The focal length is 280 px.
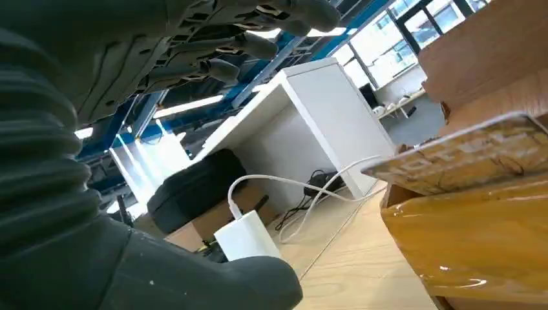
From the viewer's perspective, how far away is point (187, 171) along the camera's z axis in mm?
552

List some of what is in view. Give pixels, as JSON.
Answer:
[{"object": "white charger", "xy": [246, 235]}]

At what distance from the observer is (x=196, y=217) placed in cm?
53.1
